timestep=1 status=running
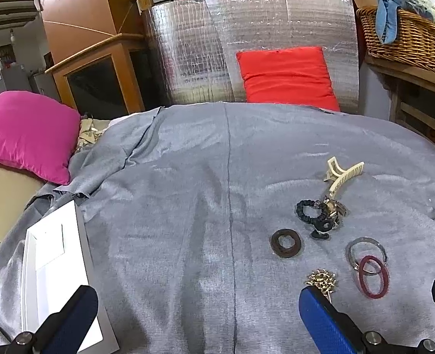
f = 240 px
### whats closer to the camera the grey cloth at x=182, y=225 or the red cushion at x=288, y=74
The grey cloth.

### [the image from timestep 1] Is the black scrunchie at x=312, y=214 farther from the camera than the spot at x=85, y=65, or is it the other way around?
The spot at x=85, y=65.

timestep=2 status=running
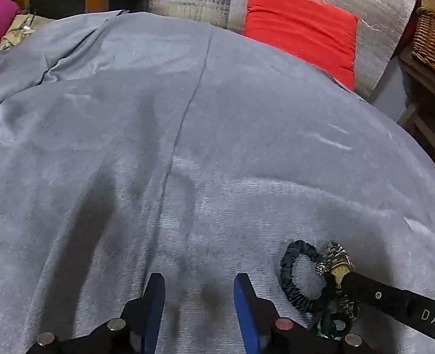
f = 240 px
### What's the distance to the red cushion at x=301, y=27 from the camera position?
Around 63.2 centimeters.

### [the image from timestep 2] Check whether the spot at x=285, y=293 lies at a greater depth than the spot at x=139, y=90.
No.

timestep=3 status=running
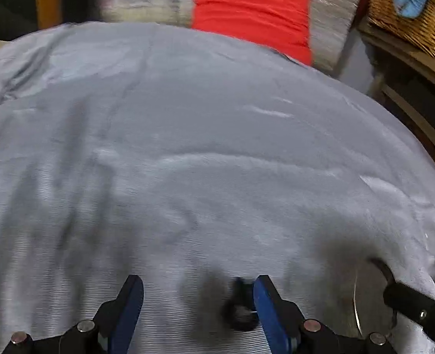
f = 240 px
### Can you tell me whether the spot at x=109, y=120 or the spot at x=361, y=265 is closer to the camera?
The spot at x=361, y=265.

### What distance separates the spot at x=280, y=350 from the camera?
Around 6.6 centimeters.

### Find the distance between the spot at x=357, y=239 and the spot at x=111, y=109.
Around 32.7 centimeters.

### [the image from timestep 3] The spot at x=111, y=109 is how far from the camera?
Around 29.1 centimeters.

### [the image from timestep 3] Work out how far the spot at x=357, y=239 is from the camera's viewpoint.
Around 19.7 centimeters.

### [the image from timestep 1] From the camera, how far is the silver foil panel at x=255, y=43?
Around 99.5 centimeters.

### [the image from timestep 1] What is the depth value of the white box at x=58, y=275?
Around 31.3 centimeters.

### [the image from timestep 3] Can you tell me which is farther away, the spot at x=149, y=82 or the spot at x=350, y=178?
The spot at x=149, y=82.

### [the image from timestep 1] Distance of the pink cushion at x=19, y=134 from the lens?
Around 46.9 centimeters.

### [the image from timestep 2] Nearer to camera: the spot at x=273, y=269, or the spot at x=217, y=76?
The spot at x=273, y=269.

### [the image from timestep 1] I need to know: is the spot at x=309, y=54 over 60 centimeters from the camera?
Yes.

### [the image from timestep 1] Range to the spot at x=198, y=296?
Around 26.3 centimeters.

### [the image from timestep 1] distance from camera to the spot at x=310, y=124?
Around 72.9 centimeters.

